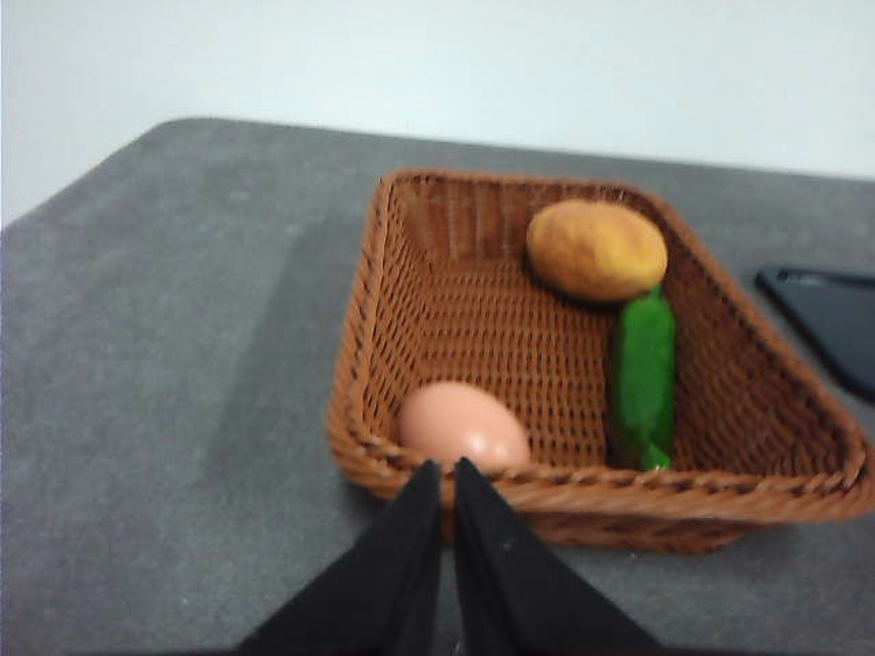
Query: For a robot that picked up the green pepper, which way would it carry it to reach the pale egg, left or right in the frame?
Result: left
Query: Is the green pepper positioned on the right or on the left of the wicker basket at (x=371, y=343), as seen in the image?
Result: right
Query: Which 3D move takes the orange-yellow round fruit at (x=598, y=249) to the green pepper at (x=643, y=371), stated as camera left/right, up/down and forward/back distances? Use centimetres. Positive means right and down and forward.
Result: (+0.8, +6.5, -5.4)
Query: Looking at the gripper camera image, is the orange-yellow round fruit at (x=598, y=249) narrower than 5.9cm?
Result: No
